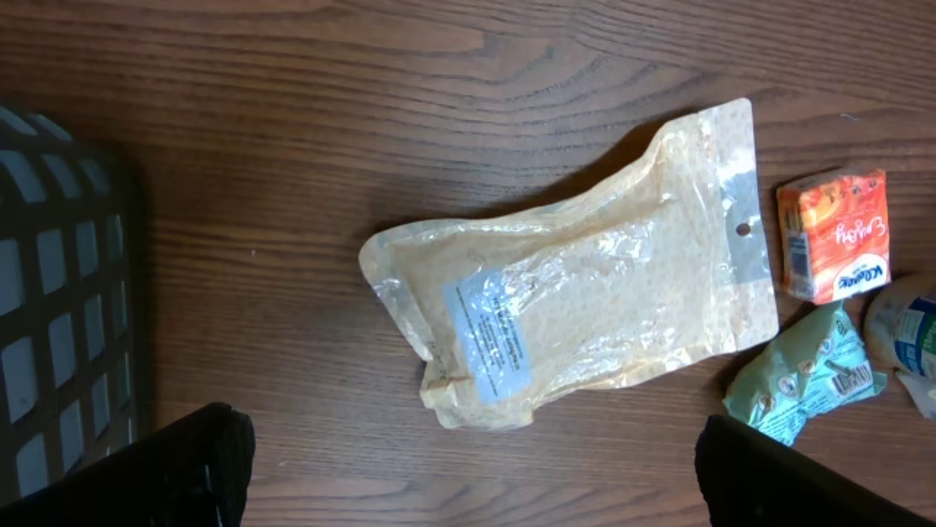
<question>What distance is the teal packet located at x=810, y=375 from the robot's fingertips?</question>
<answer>290mm</answer>
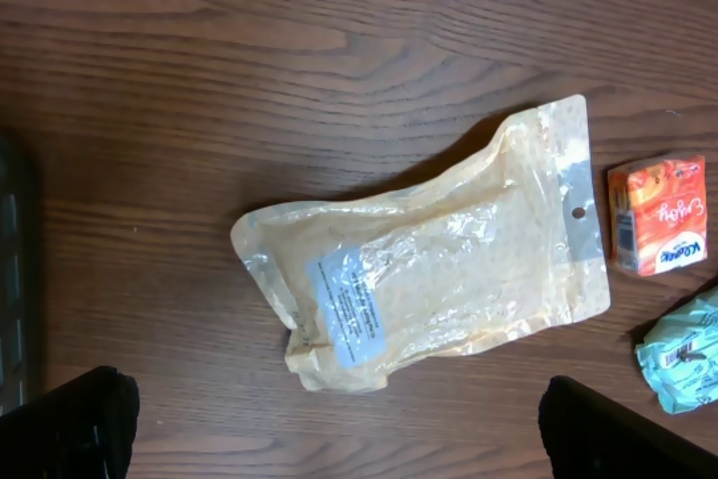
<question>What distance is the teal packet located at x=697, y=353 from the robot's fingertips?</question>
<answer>358mm</answer>
